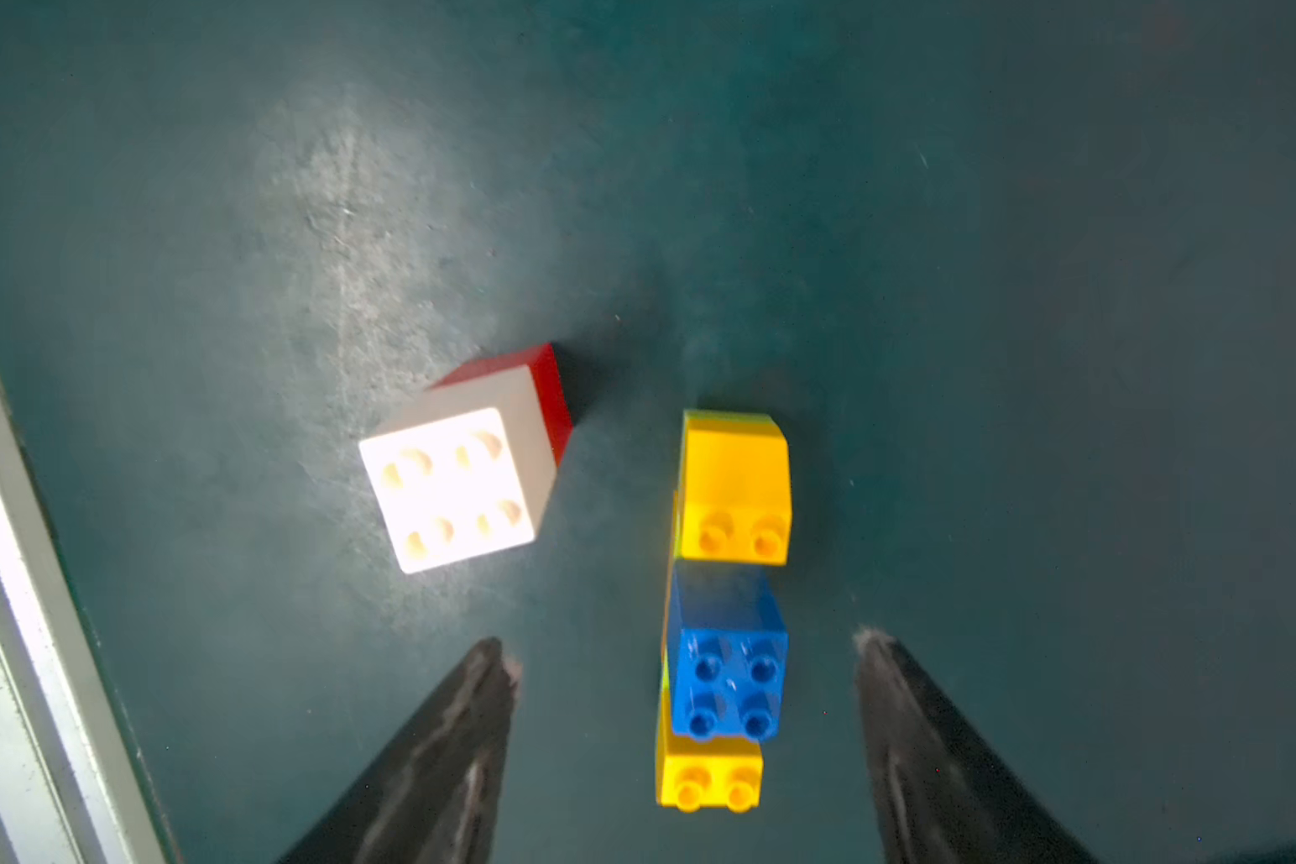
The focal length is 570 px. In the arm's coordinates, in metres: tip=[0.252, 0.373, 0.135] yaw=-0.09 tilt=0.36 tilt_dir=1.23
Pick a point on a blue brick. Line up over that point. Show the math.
Blue brick: pixel (728, 630)
Where the gripper would land: (647, 458)
Error right in the picture ~ 0.020 m
Error up in the picture ~ -0.030 m
Picture right, in the arm's axes = (cos(yaw), sin(yaw)) = (cos(-0.09), sin(-0.09)) = (0.996, -0.090)
Picture up, in the arm's axes = (-sin(yaw), cos(yaw)) = (0.090, 0.996)
Move = error right * picture right + error up * picture up = 0.020 * (0.996, -0.090) + (-0.030) * (0.090, 0.996) = (0.017, -0.032) m
Goal = tip + move = (0.252, 0.373) + (0.017, -0.032) = (0.269, 0.341) m
Length of the move = sqrt(0.017**2 + (-0.032)**2) = 0.036 m
Lined up before moving (within 0.02 m)? 0.036 >= 0.02, so no
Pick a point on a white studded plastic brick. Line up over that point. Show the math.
White studded plastic brick: pixel (459, 463)
Where the gripper would land: (647, 458)
Error right in the picture ~ -0.047 m
Error up in the picture ~ 0.025 m
Picture right, in the arm's axes = (cos(yaw), sin(yaw)) = (cos(-0.09), sin(-0.09)) = (0.996, -0.090)
Picture up, in the arm's axes = (-sin(yaw), cos(yaw)) = (0.090, 0.996)
Move = error right * picture right + error up * picture up = -0.047 * (0.996, -0.090) + 0.025 * (0.090, 0.996) = (-0.045, 0.029) m
Goal = tip + move = (0.252, 0.373) + (-0.045, 0.029) = (0.207, 0.402) m
Length of the move = sqrt((-0.045)**2 + 0.029**2) = 0.054 m
Lined up before moving (within 0.02 m)? 0.054 >= 0.02, so no
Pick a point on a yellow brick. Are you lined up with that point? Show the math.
Yellow brick: pixel (734, 446)
Where the gripper would land: (647, 458)
Error right in the picture ~ 0.025 m
Error up in the picture ~ 0.015 m
Picture right, in the arm's axes = (cos(yaw), sin(yaw)) = (cos(-0.09), sin(-0.09)) = (0.996, -0.090)
Picture up, in the arm's axes = (-sin(yaw), cos(yaw)) = (0.090, 0.996)
Move = error right * picture right + error up * picture up = 0.025 * (0.996, -0.090) + 0.015 * (0.090, 0.996) = (0.026, 0.013) m
Goal = tip + move = (0.252, 0.373) + (0.026, 0.013) = (0.278, 0.386) m
Length of the move = sqrt(0.026**2 + 0.013**2) = 0.029 m
Lined up (within 0.02 m)? 0.029 >= 0.02, so no
